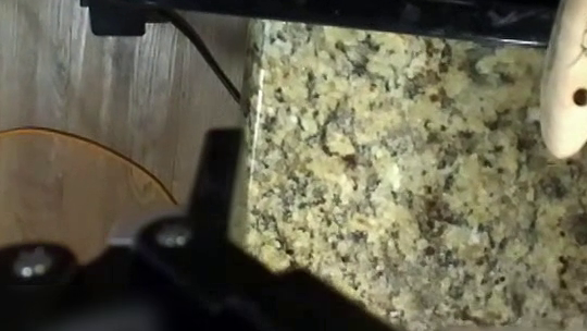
Query: Kindly provide the distance between the granite tabletop at (x=400, y=181) and the spot at pixel (x=174, y=231). Roughly is fine. Don't use digits.
Result: three hundred eleven millimetres
Query: Am I right that the granite tabletop at (x=400, y=181) is closer to the camera than the spot at pixel (x=138, y=304), or not? Return a boolean.
Result: false
Query: Which object, the spot at pixel (x=260, y=68) or the spot at pixel (x=174, y=231), has more distance to the camera?
Result: the spot at pixel (x=260, y=68)
